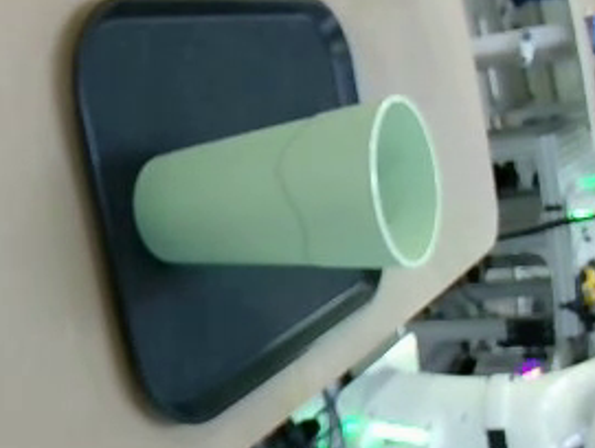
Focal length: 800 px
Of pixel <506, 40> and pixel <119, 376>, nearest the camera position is pixel <119, 376>.
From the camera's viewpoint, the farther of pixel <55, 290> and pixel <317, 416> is pixel <317, 416>.
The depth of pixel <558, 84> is 334.7 cm.
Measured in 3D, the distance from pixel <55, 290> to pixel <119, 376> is 6.8 cm.
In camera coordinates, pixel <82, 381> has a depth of 41.2 cm.
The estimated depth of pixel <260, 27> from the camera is 59.0 cm.
